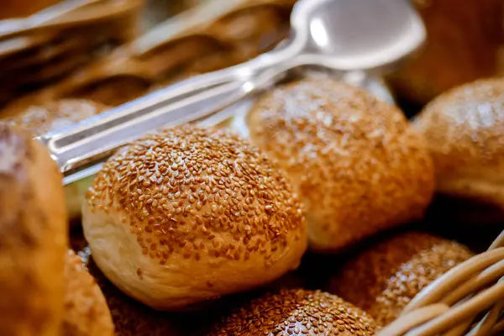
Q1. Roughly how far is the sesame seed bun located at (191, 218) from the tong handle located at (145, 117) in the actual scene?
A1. Roughly 7.3 cm.

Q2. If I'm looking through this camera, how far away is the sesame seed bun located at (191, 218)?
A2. 27.9 cm from the camera.

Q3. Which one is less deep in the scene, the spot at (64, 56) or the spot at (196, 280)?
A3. The spot at (196, 280), I think.

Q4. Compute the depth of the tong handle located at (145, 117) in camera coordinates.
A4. The tong handle located at (145, 117) sits about 33.2 cm away.

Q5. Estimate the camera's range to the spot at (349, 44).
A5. Roughly 41.8 cm.

